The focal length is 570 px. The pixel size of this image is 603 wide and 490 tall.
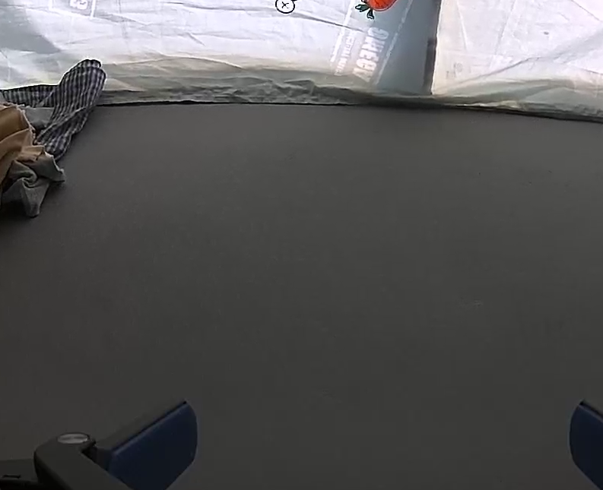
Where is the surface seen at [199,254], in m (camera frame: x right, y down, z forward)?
(-0.102, 0.009, 0.564)

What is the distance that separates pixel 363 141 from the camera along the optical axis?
74.1 cm

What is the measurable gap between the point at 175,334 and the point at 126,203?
23.0 centimetres

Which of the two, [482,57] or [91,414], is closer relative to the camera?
[91,414]

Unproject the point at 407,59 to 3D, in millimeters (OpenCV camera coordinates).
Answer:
(151, -276, 800)

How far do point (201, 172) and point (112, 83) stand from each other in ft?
1.055

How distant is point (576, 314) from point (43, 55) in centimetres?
87.7

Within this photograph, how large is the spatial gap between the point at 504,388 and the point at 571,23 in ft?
1.919

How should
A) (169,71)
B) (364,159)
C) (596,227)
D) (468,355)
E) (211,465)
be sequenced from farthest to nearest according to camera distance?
1. (169,71)
2. (364,159)
3. (596,227)
4. (468,355)
5. (211,465)

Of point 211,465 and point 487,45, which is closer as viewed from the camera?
point 211,465

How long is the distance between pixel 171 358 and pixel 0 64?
68.7 cm

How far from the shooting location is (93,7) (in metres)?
0.802

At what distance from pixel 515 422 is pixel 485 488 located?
6.4 cm

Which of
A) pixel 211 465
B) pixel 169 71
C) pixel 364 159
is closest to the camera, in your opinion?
pixel 211 465

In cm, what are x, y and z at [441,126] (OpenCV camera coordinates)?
(19.5, -17.0, 77.6)

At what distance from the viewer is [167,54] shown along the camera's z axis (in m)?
0.855

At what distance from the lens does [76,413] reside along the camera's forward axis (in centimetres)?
41.4

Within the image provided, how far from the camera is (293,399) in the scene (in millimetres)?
424

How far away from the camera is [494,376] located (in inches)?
17.04

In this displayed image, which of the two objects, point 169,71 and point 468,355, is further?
point 169,71

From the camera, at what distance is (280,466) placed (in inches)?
14.95

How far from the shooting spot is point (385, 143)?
2.414 feet

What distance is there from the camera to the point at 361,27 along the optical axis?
0.785m
